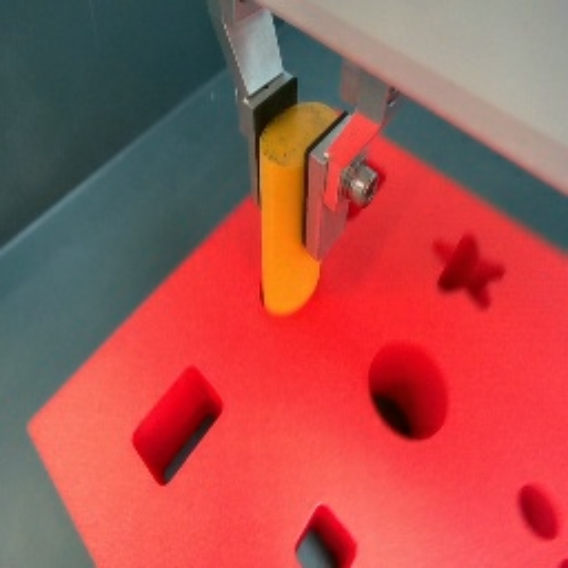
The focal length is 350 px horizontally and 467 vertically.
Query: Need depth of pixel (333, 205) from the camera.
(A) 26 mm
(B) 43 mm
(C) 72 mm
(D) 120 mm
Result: D
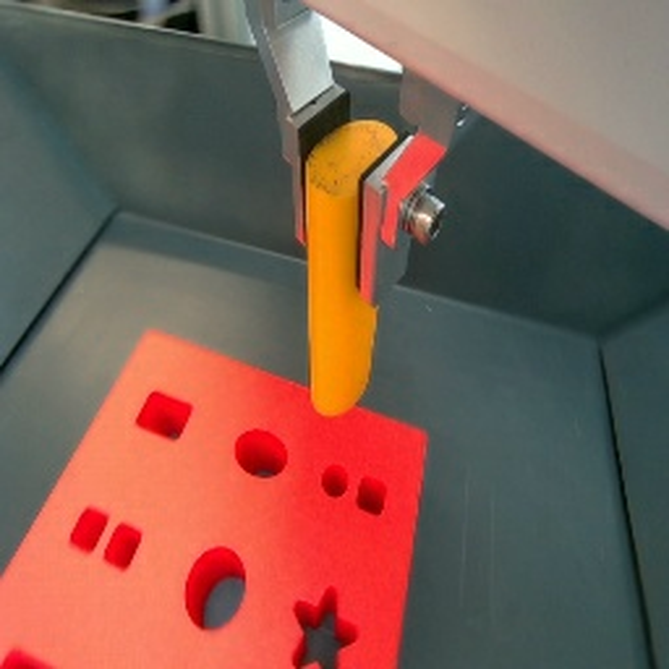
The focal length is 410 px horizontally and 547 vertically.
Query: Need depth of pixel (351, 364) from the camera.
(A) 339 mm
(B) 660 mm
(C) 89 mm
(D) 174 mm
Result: D
